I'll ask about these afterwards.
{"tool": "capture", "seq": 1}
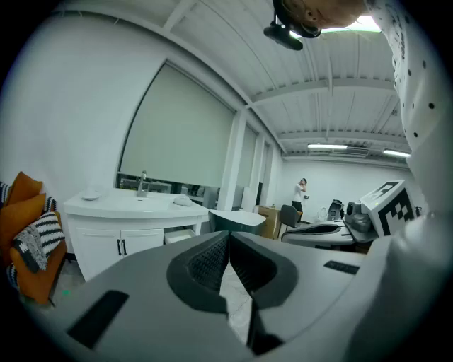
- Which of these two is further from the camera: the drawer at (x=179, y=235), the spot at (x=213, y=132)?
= spot at (x=213, y=132)
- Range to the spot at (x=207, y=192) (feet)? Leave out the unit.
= 7.3
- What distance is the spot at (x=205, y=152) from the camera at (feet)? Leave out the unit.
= 5.3
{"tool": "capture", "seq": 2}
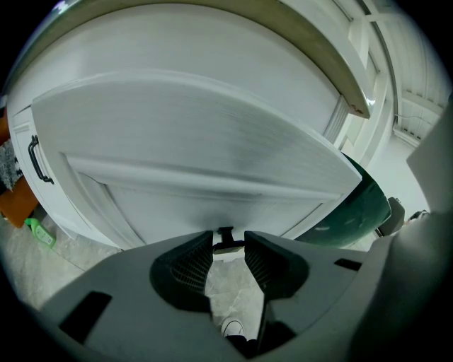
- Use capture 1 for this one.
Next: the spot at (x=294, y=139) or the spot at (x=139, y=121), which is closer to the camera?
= spot at (x=139, y=121)
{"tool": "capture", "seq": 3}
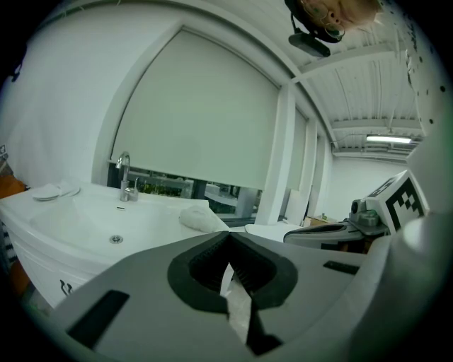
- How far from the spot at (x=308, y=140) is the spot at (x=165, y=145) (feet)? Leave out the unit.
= 7.9
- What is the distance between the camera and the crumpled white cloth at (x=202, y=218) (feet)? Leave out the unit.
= 1.4
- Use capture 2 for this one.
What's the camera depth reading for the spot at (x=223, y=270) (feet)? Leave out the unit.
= 1.5
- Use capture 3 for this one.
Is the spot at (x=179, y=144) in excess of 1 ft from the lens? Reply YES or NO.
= YES
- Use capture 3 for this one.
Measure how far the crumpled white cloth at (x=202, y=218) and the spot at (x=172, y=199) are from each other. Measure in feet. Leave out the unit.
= 1.0
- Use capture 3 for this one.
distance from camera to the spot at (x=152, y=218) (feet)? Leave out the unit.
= 1.4
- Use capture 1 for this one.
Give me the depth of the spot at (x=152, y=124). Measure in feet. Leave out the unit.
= 3.3
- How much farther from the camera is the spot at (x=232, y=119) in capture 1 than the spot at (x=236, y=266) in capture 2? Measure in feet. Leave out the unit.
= 5.0
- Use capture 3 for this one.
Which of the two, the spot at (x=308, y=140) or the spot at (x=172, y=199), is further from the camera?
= spot at (x=308, y=140)
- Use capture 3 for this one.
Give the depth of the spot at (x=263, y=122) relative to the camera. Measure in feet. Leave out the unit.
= 3.8
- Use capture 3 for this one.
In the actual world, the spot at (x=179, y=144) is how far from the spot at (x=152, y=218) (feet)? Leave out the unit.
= 1.9
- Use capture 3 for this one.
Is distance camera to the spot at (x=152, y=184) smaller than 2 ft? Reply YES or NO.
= NO
